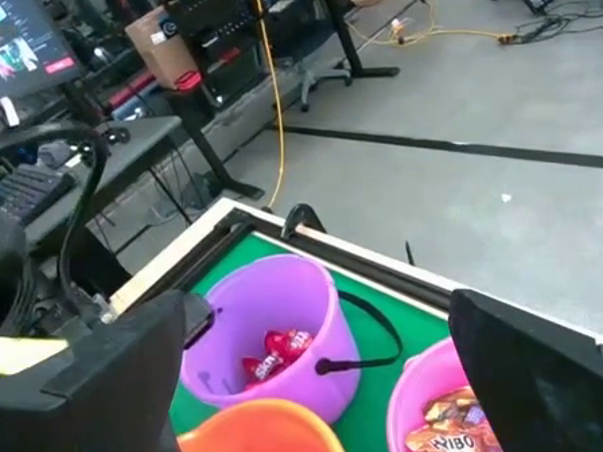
What left/right and up/down correction puts the purple bucket near [264, 320] dead ahead of the jaws? Spell it out.
four centimetres left and twenty-three centimetres down
How far to go forward till I'm level with the purple bucket near [264, 320]? Spell it out.
thirty-seven centimetres
